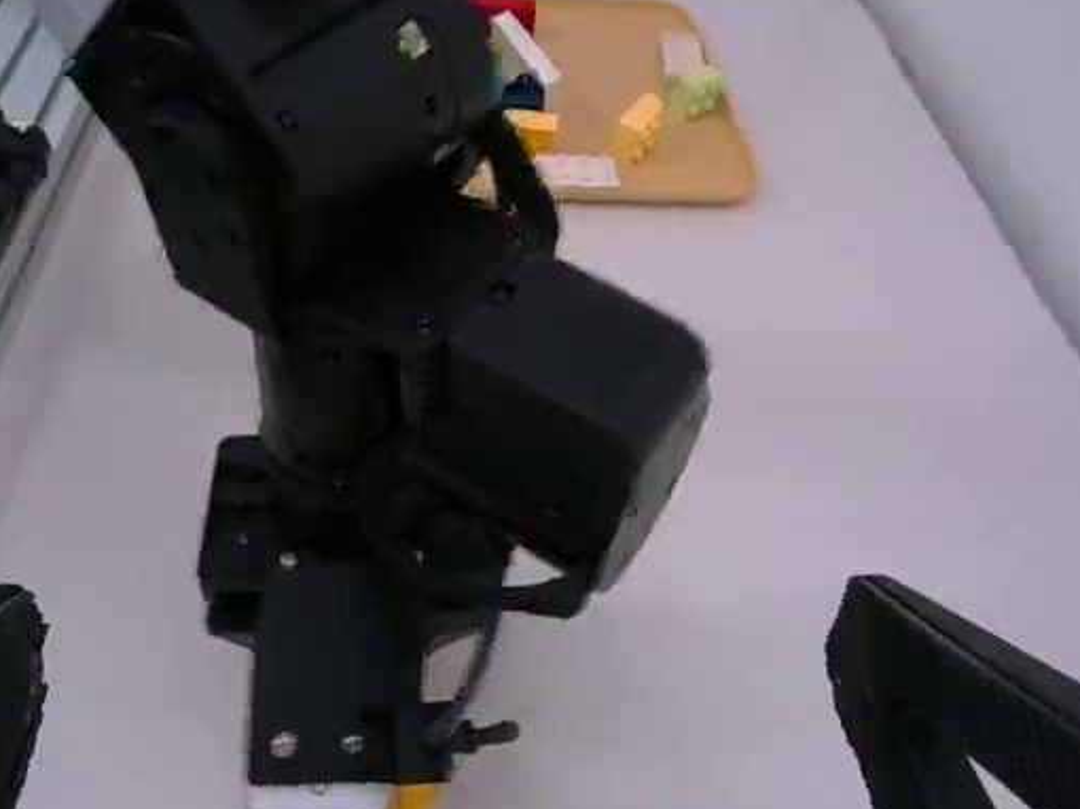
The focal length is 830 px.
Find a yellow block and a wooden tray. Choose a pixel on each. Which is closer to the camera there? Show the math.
Yellow block: at (638, 128), depth: about 60.0 cm
Wooden tray: at (600, 43), depth: about 71.8 cm
Comparison: 60.0 < 71.8
Answer: yellow block
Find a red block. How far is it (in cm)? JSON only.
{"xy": [502, 1], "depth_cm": 70.0}
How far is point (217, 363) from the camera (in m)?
0.486
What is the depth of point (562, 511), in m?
0.183
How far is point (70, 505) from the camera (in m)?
0.425
